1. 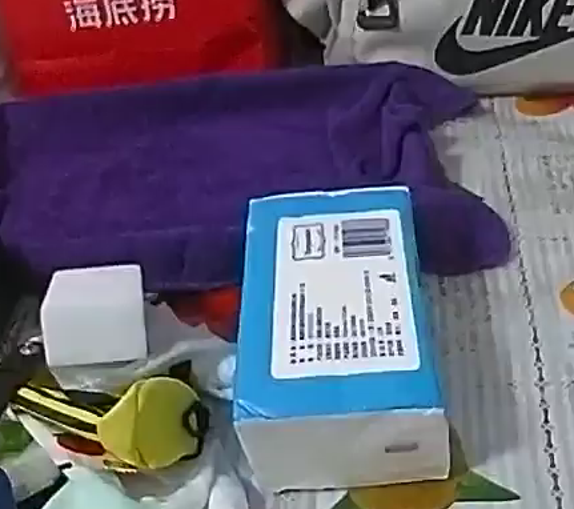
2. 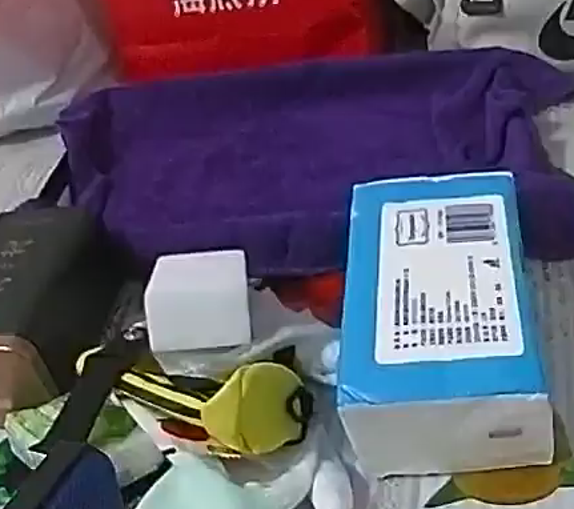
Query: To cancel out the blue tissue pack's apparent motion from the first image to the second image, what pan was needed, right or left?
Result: Right
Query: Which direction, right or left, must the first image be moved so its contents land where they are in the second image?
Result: Right
